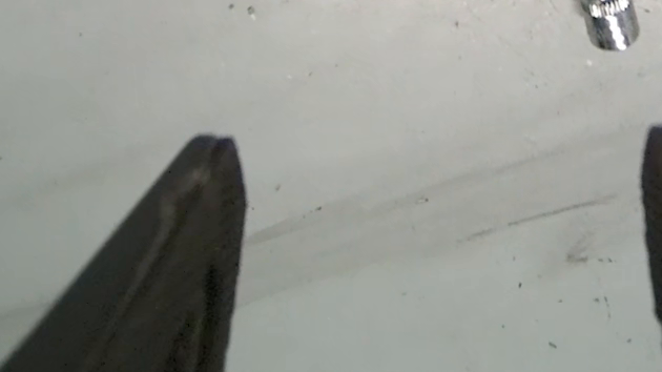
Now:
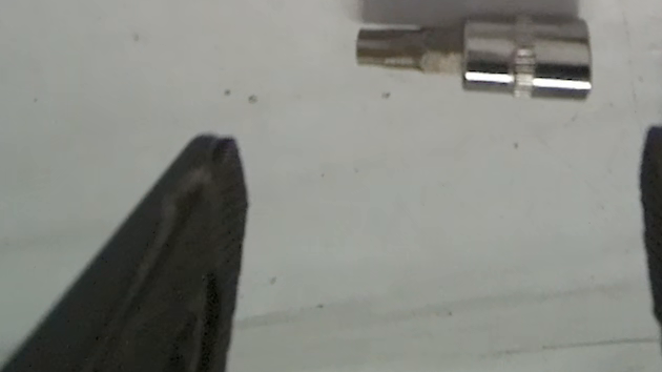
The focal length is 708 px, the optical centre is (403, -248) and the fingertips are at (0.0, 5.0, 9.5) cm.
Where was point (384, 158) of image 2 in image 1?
[357, 49]
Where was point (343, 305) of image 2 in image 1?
[337, 205]
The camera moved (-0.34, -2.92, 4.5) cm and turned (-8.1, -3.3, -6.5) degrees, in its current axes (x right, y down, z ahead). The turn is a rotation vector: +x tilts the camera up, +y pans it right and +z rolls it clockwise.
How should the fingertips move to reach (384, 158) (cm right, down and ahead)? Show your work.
In image 1: (357, 49)
Lens distortion: small
With the camera's turn undone = (357, 49) rotated by (8.1, 3.3, 6.5) degrees = (373, -68)
Parallax in y = -68 - 158 = -226 px
Pixels from centre = -68 - (-248) = 180 px
Depth = (focal length * move down - pixels from centre * move ahead) / parallax = (708 * (-2.92) - 180 * 4.5) / (-226) = (-2067.36 - 810) / (-226) = -2877.36 / (-226) = 12.7 cm
Right of the camera ≈ -0.3 cm
Down from the camera ≈ 6.8 cm
Offset = (right, down, depth) - fingertips = (-0.3, 6.8, 12.7) - (0.0, 5.0, 9.5) = (-0.3, 1.8, 3.2) cm
Between the fingers? no
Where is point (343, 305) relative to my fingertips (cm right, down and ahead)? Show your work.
In image 1: (337, 205)
Lens distortion: small
With the camera's turn undone = (337, 205) rotated by (8.1, 3.3, 6.5) degrees = (340, 66)
Parallax in y = 66 - 305 = -239 px
Pixels from centre = 66 - (-248) = 314 px
Depth = (focal length * move down - pixels from centre * move ahead) / parallax = (708 * (-2.92) - 314 * 4.5) / (-239) = (-2067.36 - 1413) / (-239) = -3480.36 / (-239) = 14.6 cm
Right of the camera ≈ -1.3 cm
Down from the camera ≈ 10.7 cm
Offset = (right, down, depth) - fingertips = (-1.3, 10.7, 14.6) - (0.0, 5.0, 9.5) = (-1.3, 5.7, 5.1) cm
Between the fingers? no
